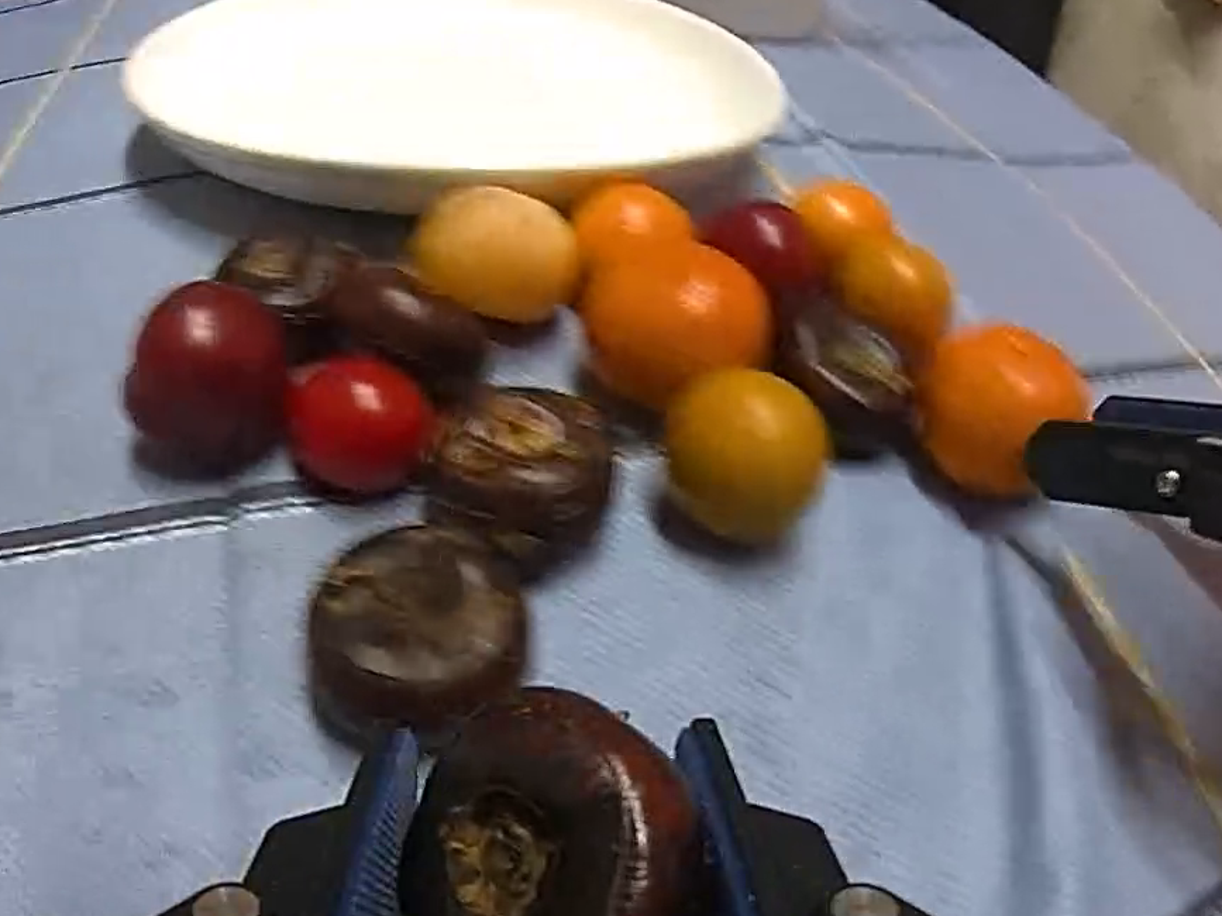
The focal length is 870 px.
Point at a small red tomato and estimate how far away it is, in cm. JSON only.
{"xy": [361, 423], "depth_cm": 17.7}
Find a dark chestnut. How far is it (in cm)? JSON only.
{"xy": [550, 874], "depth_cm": 9.3}
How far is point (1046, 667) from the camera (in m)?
0.177
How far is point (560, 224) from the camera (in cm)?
21.6
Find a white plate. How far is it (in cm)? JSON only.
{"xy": [361, 85], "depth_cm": 33.2}
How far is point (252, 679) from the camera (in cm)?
16.0
